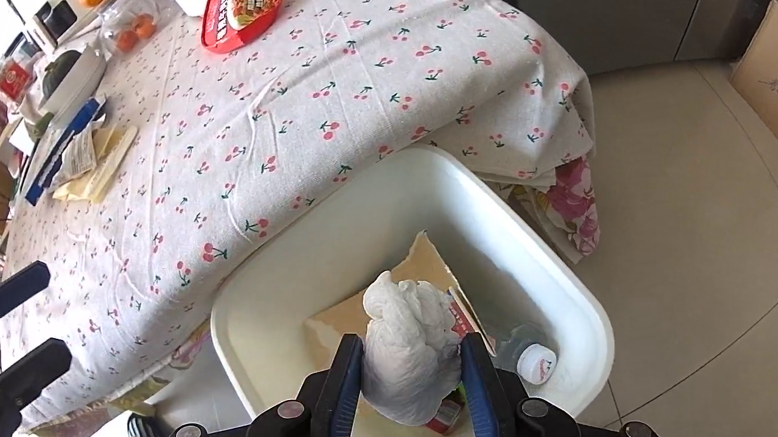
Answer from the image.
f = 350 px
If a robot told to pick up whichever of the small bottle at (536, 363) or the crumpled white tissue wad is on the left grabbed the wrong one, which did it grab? The small bottle.
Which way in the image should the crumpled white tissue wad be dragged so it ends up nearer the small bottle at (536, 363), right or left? Right.
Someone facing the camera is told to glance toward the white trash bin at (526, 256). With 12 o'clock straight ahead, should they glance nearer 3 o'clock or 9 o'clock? 9 o'clock.
